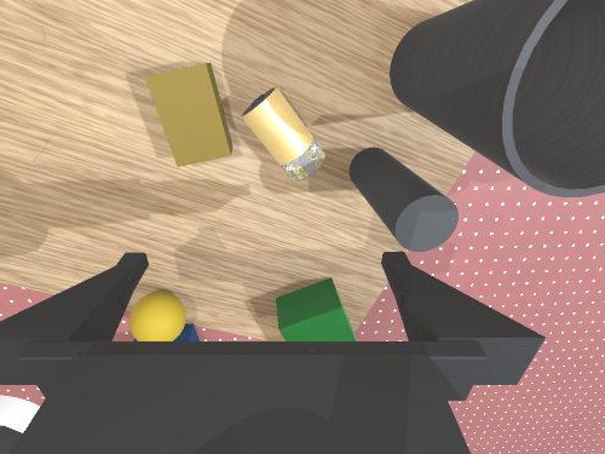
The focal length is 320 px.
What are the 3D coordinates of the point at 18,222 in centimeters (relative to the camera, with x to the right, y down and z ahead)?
(-19.2, -0.4, 20.2)

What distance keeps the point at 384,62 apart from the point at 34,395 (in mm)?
401

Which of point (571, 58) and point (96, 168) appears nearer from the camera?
point (571, 58)

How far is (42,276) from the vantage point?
224 millimetres

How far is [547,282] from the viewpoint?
301mm

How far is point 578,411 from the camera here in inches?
16.46

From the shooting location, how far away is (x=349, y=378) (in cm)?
8.1

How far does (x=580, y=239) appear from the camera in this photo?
281mm

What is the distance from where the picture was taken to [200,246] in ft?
0.757

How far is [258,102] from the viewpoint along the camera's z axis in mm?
173

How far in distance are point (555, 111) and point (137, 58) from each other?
0.678 feet

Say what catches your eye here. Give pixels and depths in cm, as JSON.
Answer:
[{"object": "box", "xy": [313, 315], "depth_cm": 23.4}, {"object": "cylinder", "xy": [403, 200], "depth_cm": 15.0}, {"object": "battery", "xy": [284, 134], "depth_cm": 17.5}, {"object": "block", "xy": [191, 114], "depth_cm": 16.7}, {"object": "cup", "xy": [570, 78], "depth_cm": 14.2}, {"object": "ball", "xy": [157, 317], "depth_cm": 21.6}]

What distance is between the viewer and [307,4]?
0.169 meters

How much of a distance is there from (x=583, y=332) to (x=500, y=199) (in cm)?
20.6

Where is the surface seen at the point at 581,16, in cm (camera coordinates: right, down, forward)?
(10.6, -8.1, 12.8)

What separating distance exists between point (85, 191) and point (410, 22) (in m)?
0.223
